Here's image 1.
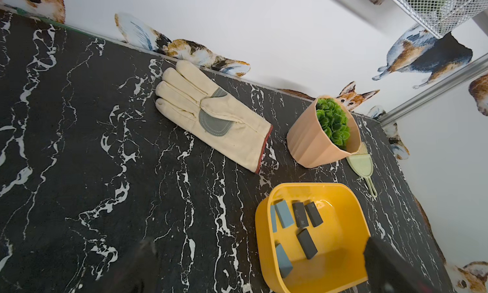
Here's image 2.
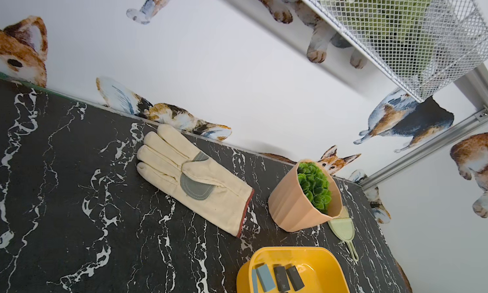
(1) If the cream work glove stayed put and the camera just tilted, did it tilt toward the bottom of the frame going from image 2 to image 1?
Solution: yes
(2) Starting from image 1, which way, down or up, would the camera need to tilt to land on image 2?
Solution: up
